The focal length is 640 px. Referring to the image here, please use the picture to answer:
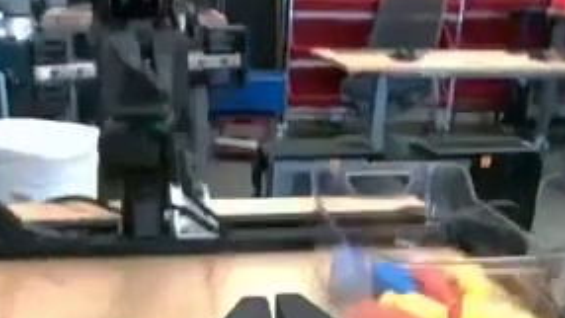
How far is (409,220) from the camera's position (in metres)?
0.77

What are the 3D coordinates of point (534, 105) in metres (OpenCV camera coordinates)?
(1.615, -0.333, 4.381)

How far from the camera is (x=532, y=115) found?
446.9 cm

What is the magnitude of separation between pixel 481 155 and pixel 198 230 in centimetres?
207.8

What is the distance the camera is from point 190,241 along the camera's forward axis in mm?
713

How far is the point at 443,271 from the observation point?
50.5 cm

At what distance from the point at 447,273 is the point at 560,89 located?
4.27 meters

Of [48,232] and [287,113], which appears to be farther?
[287,113]

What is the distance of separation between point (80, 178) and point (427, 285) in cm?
183.4

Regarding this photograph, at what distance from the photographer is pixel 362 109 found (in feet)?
12.72

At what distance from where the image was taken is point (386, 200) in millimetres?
740

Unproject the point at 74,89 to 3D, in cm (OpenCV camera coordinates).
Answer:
(-17.2, -5.7, 51.5)

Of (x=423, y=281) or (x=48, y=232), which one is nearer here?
(x=423, y=281)

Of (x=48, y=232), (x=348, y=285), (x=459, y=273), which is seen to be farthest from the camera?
(x=48, y=232)

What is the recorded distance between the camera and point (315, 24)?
15.272 feet

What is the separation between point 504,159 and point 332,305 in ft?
7.13

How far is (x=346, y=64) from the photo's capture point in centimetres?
342.0

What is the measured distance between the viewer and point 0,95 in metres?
2.50

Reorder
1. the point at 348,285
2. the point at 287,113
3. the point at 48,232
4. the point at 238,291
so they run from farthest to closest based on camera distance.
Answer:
the point at 287,113, the point at 48,232, the point at 238,291, the point at 348,285

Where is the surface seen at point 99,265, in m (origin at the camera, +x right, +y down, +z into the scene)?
(-0.201, 0.117, 0.677)

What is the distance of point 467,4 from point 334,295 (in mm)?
4485

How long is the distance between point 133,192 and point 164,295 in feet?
0.43

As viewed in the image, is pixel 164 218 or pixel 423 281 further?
pixel 164 218
